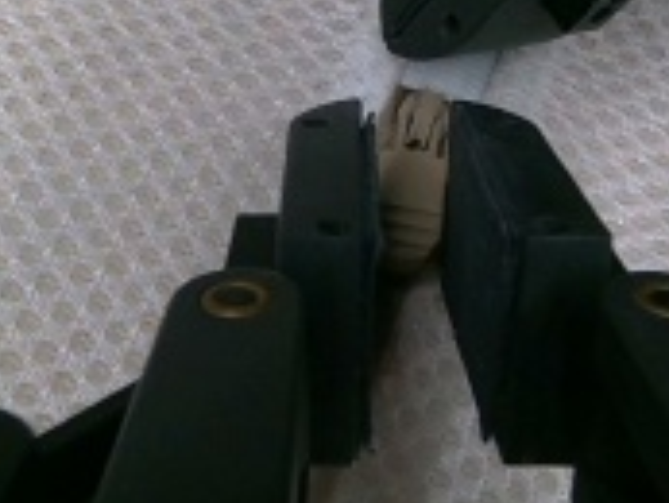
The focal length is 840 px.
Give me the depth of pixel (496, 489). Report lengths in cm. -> It's roughly 11 cm from the lens.
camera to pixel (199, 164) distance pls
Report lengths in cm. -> I'd say 12 cm.
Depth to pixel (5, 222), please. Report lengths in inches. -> 4 in from the camera.
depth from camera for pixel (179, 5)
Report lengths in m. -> Close to 0.12 m.
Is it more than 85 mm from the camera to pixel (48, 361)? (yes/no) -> yes
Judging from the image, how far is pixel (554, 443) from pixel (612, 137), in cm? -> They're about 6 cm apart.
